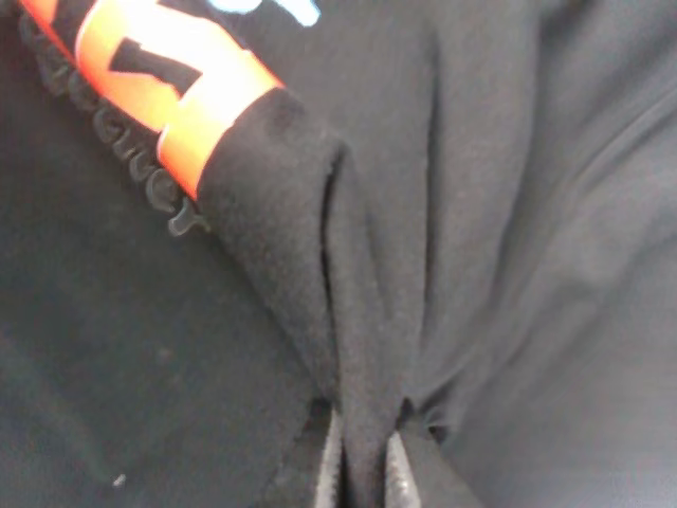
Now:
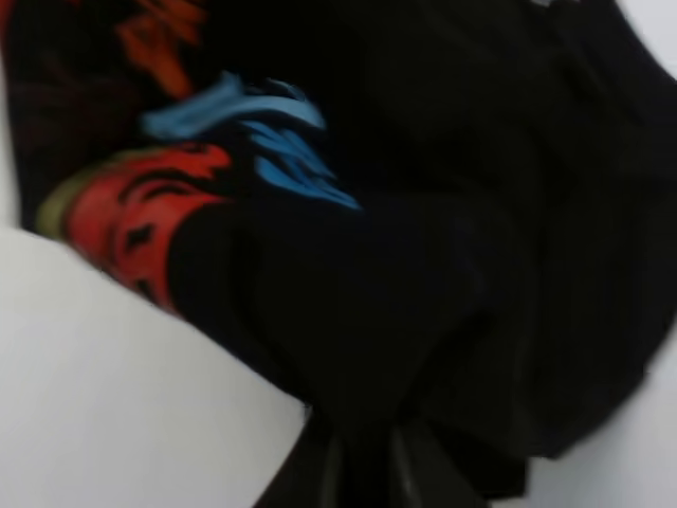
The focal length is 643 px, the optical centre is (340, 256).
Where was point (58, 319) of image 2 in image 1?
out of view
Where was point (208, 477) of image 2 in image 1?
out of view
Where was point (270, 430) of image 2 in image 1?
out of view
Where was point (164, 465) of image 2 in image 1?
out of view
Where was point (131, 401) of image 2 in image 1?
out of view
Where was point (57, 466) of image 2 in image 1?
out of view
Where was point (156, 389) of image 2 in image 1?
out of view
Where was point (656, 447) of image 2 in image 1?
out of view
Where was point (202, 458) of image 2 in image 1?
out of view
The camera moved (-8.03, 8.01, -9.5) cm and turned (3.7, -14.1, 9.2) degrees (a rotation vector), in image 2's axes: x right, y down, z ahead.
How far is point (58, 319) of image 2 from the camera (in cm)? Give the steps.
Match in image 1: out of view, so can't triangulate
Estimated depth ≈ 31.3 cm
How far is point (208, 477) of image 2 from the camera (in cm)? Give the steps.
Match in image 1: out of view, so can't triangulate
Estimated depth ≈ 31.7 cm
